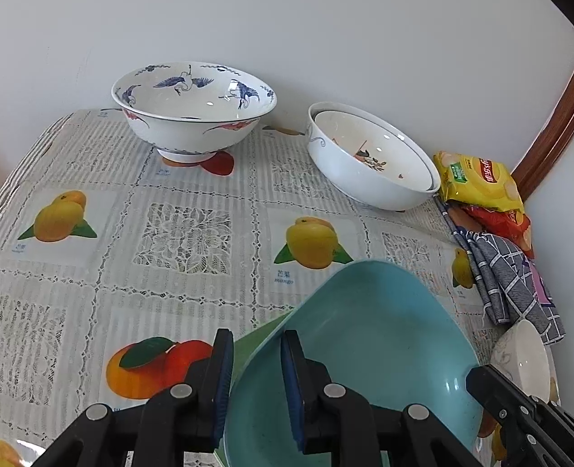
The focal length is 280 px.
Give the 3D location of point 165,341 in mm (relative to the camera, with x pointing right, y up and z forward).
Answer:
(-84, -74, 170)

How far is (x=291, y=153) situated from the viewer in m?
0.377

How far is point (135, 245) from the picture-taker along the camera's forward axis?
0.209 metres

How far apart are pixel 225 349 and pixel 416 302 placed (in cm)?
11.6

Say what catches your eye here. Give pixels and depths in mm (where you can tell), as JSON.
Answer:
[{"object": "teal plate", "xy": [356, 361], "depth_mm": 140}, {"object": "light green plate", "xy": [255, 337]}, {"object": "blue-and-white patterned bowl", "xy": [193, 108], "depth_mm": 333}]

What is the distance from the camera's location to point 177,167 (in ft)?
0.942

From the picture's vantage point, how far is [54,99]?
0.955 feet

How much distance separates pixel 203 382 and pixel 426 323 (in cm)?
13.7

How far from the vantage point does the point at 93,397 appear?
125 millimetres

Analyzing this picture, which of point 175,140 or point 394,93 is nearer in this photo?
point 175,140

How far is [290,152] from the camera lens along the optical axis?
1.240ft

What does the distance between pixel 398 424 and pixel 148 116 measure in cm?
26.0

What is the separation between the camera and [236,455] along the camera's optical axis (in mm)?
88

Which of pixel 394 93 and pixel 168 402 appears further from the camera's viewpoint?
pixel 394 93

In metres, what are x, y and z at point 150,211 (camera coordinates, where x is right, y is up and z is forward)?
(-0.125, 0.023, 0.236)

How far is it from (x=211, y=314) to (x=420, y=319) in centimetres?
14.6

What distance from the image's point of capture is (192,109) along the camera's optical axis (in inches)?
13.08

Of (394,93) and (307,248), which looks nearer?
(307,248)
